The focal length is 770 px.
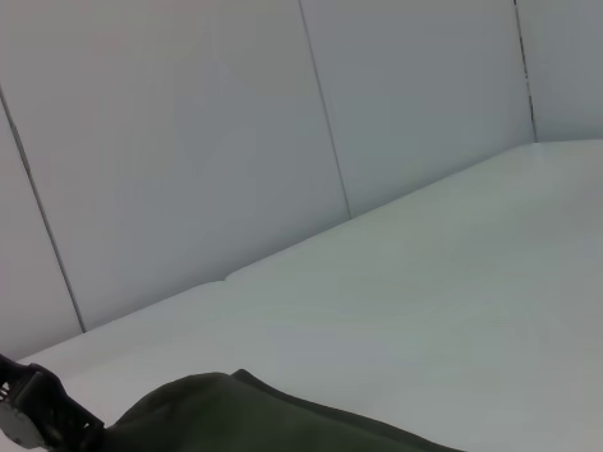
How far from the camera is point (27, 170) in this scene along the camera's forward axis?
2.686 feet

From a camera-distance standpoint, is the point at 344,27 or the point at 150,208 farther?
the point at 344,27

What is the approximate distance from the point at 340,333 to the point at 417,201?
1.464 ft

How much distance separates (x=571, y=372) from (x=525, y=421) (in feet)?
0.210

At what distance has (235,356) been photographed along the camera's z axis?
0.656 meters

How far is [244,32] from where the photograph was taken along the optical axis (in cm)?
94.0

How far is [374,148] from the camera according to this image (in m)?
1.065

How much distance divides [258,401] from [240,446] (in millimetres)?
53

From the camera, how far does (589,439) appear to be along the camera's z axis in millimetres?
404

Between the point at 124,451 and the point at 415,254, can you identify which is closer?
the point at 124,451

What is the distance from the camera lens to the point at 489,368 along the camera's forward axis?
0.514 metres

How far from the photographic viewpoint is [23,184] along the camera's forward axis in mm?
819

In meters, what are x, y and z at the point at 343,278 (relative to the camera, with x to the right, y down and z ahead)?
(0.043, 0.055, 0.797)

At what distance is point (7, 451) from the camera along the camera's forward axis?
588 mm

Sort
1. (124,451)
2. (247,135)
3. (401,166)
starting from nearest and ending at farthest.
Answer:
(124,451)
(247,135)
(401,166)

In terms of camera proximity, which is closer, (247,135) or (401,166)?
(247,135)

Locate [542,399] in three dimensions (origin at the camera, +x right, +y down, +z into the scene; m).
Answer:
(0.145, 0.104, 0.458)

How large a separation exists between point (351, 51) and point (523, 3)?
1.019 ft

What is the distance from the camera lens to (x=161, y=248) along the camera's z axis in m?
0.905

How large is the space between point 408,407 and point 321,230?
550 mm

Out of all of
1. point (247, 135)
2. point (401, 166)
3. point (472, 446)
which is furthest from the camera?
point (401, 166)

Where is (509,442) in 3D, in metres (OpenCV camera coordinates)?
(0.114, 0.120, 0.421)

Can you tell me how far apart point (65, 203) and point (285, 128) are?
0.287 metres
